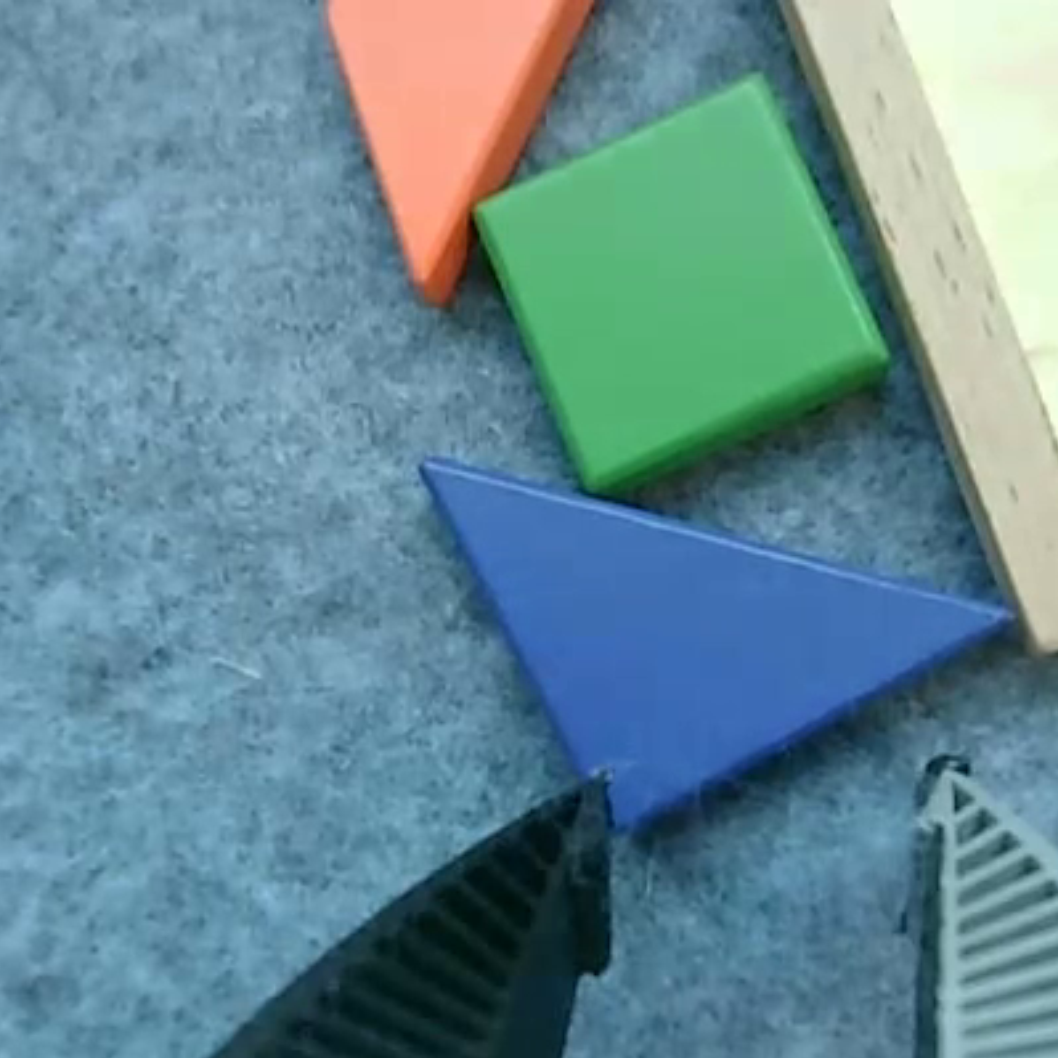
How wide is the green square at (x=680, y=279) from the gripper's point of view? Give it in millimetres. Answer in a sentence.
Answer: The green square at (x=680, y=279) is approximately 35 millimetres in width.
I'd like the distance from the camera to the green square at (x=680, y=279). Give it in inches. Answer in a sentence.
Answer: The green square at (x=680, y=279) is at a depth of 5.0 inches.
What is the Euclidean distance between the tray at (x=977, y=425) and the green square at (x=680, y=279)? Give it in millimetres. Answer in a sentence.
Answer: A string stretched from the tray at (x=977, y=425) to the green square at (x=680, y=279) would measure 35 millimetres.
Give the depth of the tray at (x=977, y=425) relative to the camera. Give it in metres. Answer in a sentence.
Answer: Measured from the camera, the tray at (x=977, y=425) is 0.122 metres away.
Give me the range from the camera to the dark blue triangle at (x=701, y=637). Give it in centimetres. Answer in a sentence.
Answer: Along the camera's viewing axis, the dark blue triangle at (x=701, y=637) is 12.3 centimetres out.
